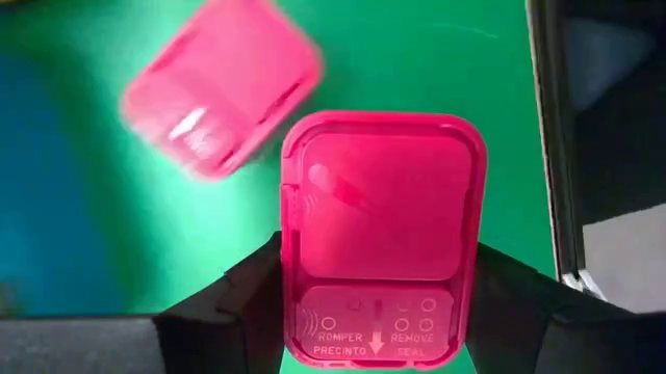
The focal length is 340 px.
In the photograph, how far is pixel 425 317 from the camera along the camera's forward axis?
0.08m

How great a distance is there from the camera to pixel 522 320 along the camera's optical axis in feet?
0.22

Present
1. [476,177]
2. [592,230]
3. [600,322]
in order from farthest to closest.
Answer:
[592,230] → [476,177] → [600,322]

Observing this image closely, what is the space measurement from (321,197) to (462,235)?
0.03m

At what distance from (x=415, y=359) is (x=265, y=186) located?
0.14 metres

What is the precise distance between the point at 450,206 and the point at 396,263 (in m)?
0.02

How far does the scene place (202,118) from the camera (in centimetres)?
11.3

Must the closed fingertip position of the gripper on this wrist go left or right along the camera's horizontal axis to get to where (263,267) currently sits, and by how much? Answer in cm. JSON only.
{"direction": "left", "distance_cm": 2.7}

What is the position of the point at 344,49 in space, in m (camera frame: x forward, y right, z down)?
(0.197, 0.005, -0.083)

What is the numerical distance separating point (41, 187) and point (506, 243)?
28.9 cm

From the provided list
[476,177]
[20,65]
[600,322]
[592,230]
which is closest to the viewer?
[600,322]

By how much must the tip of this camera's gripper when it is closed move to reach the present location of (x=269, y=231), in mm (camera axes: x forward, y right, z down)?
(101, -52, 6)

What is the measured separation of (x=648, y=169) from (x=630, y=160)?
0.02m

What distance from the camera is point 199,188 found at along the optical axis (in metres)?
0.20

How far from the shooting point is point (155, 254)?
0.21 m

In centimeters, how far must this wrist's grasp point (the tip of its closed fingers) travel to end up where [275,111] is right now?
5.6

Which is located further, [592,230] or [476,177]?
[592,230]

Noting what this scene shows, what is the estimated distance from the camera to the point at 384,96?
20.4 centimetres

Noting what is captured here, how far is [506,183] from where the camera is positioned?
0.22 meters

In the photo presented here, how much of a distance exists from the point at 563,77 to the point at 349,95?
13.5 cm

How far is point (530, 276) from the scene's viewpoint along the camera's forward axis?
0.238 feet

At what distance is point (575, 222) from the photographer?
0.22 m

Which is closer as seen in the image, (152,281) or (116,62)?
(116,62)

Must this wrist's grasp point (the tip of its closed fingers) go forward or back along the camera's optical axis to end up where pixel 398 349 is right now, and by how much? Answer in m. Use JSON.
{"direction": "back", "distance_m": 0.025}

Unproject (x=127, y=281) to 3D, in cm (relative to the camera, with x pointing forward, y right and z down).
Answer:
(20.6, -12.9, 5.5)

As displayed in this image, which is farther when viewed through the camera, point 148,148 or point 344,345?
point 148,148

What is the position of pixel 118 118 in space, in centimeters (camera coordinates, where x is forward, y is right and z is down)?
(19.0, -12.4, -4.1)
